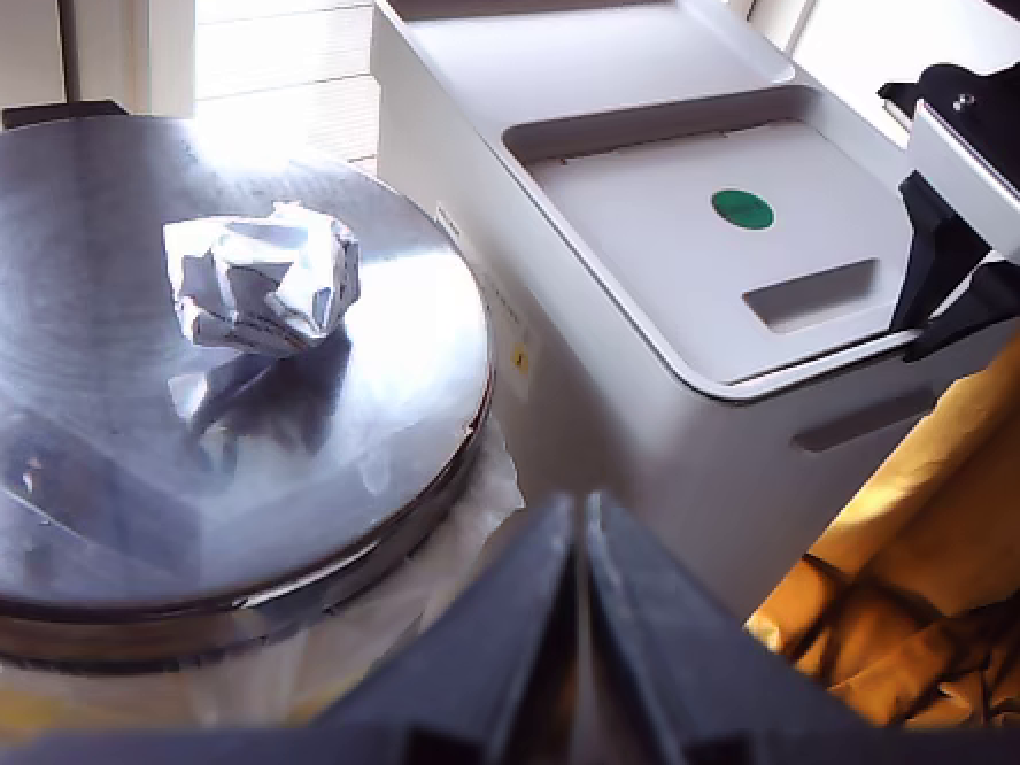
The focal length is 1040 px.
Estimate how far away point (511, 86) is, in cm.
60.6
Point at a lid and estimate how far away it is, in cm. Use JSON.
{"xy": [715, 210], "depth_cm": 57.5}
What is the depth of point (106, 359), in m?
0.41
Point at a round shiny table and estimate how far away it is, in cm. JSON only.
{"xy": [1, 426], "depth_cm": 37.6}
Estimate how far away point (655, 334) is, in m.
0.46
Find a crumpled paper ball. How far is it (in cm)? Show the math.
Pixel: (263, 279)
Endpoints: (172, 300), (359, 266)
Apparent span = √((359 - 172)² + (300 - 266)²) = 190 px
True span ≈ 7.7 cm
Depth = focal length · true span / apparent span = 1040 · 7.7 / 190 = 42.1 cm
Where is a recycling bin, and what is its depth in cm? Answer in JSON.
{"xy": [598, 400], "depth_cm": 50.3}
